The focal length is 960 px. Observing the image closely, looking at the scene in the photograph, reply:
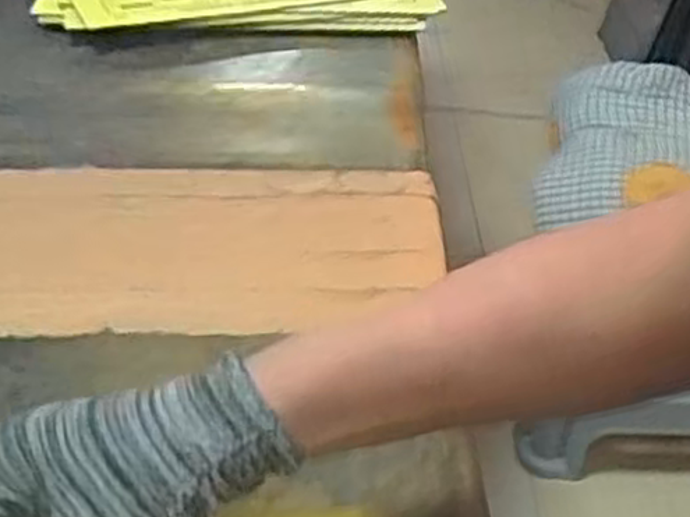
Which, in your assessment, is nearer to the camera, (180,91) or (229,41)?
(180,91)

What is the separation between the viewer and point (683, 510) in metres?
1.173

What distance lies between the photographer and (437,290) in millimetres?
364

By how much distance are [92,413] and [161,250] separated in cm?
23.4

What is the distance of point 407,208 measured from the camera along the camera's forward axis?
0.613m

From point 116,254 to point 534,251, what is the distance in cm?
28.2

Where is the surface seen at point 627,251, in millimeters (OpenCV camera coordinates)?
(109, -3, 359)

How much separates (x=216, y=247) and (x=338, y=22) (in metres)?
0.315

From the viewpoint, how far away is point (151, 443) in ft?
1.082

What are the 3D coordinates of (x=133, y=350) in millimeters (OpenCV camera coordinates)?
(-107, 49, 512)

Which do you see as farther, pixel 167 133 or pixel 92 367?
pixel 167 133

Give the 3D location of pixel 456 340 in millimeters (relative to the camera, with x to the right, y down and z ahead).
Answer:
(42, 31, 354)

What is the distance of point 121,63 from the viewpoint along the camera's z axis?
758 mm

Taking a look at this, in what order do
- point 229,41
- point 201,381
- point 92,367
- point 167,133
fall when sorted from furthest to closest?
point 229,41 > point 167,133 > point 92,367 > point 201,381

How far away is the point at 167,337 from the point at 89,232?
101 millimetres

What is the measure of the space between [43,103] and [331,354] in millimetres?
425

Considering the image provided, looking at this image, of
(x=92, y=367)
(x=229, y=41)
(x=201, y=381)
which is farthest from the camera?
(x=229, y=41)

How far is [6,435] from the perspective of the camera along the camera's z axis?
341 millimetres

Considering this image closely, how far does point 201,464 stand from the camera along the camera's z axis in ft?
1.080

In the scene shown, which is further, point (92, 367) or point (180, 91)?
point (180, 91)

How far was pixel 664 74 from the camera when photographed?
1194 mm

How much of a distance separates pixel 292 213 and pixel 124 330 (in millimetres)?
134

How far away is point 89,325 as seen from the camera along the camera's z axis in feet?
1.716
